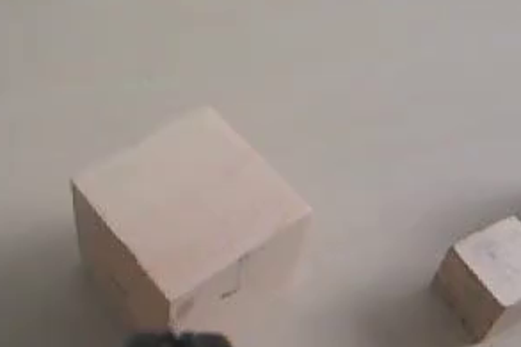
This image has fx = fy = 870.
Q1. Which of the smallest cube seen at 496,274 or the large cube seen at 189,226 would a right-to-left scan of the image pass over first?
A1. the smallest cube

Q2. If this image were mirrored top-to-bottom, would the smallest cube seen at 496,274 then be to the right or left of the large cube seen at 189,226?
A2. right

